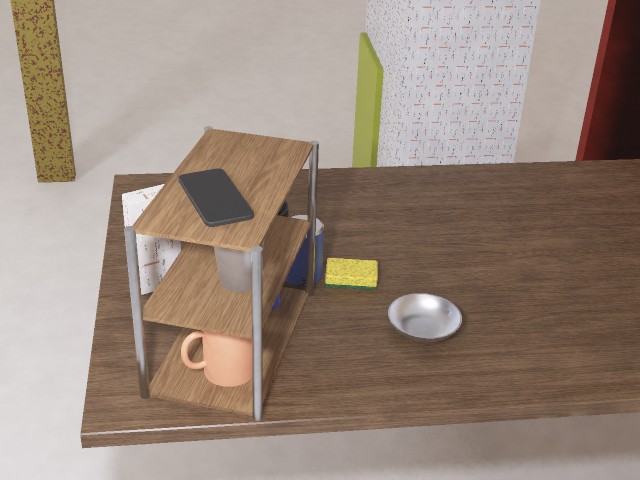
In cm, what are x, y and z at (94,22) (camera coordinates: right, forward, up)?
(-113.3, 461.9, 109.3)

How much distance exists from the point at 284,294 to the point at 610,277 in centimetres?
60.9

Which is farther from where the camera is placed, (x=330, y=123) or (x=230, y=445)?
(x=330, y=123)

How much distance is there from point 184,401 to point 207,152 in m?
0.383

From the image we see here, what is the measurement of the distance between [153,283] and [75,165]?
1.876 metres

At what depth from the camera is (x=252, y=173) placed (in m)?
1.377

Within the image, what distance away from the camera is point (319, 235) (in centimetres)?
160.4

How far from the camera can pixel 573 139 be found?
3.675 meters

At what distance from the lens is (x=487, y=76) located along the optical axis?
236.8 centimetres

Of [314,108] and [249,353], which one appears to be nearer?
[249,353]

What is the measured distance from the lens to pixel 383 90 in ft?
8.521

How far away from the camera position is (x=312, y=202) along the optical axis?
152.1cm

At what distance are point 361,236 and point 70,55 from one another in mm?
2865

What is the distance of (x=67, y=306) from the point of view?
8.677ft

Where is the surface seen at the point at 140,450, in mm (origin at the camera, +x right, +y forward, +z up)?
(-426, 2183, -500)

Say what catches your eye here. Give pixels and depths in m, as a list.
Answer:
- bowl (424, 317): 1.579 m
- sponge (351, 274): 1.643 m

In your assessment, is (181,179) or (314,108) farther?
(314,108)

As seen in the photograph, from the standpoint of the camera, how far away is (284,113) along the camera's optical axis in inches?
149.23
